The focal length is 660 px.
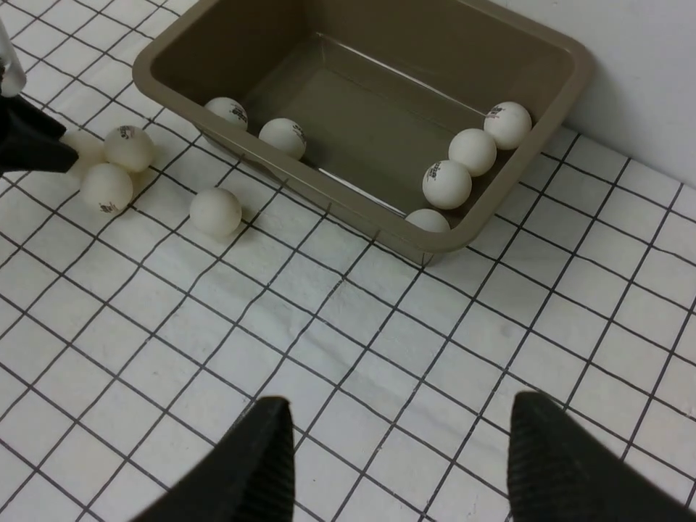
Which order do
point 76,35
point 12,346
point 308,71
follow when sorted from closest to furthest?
1. point 12,346
2. point 308,71
3. point 76,35

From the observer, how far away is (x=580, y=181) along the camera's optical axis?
1.854 ft

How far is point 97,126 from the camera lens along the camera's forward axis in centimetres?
62.9

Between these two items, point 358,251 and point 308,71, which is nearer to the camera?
point 358,251

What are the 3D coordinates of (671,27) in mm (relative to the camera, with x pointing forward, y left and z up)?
(465, -231, 167)

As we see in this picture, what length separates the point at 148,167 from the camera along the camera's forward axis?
23.55 inches

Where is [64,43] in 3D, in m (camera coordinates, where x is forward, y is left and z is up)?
(0.688, 0.286, 0.220)

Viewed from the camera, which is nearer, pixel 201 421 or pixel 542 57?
pixel 201 421

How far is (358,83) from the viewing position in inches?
24.83

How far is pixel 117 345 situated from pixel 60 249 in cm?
10.7

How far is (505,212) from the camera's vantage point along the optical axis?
0.554 m

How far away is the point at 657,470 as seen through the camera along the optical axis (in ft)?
1.443

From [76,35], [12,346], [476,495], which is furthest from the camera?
[76,35]

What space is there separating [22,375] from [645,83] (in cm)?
52.7

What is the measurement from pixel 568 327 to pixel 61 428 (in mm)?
381

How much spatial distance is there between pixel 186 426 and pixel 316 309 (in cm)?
12.8

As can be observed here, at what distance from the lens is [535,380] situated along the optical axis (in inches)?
18.79

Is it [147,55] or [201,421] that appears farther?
[147,55]

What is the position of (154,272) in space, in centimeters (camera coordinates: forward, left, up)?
(54.3, 15.6, -1.0)

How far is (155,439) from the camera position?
47.3cm

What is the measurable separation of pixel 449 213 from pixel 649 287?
169 mm

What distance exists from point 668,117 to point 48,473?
1.758ft

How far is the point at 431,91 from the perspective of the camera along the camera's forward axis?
0.619 meters
